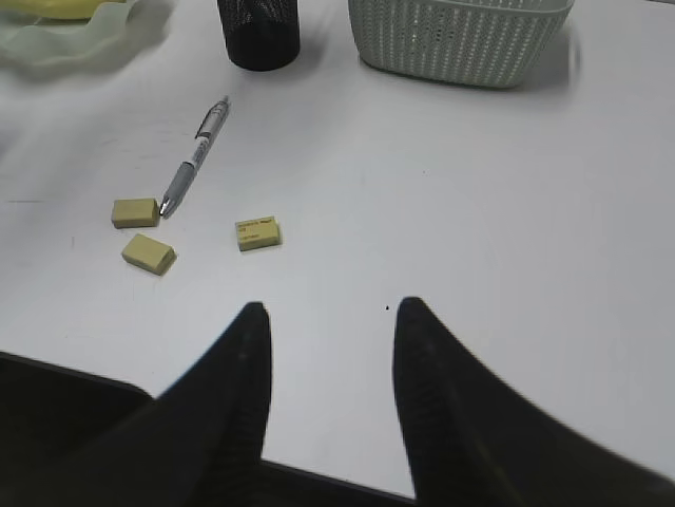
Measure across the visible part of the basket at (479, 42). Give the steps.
Actual size ≈ 17.1 cm
Opposite edges: (357, 43), (546, 43)
Size in the image = 546 − 357 = 189 px
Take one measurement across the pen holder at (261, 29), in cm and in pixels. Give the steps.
Actual size ≈ 7.1 cm
Opposite edges: (225, 35), (299, 35)
Size in the image = 299 − 225 = 74 px
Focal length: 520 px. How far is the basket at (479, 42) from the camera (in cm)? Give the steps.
Depth = focal length × actual size ÷ size in the image = 520 × 17.1 ÷ 189 = 47.0 cm
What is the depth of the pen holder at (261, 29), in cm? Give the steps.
Depth = focal length × actual size ÷ size in the image = 520 × 7.1 ÷ 74 = 49.9 cm
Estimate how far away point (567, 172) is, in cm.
44.0
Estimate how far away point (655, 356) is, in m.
0.35
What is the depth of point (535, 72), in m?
0.52
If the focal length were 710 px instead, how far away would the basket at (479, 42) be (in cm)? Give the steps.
Depth = focal length × actual size ÷ size in the image = 710 × 17.1 ÷ 189 = 64.2 cm
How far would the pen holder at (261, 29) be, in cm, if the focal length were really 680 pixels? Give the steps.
Depth = focal length × actual size ÷ size in the image = 680 × 7.1 ÷ 74 = 65.2 cm
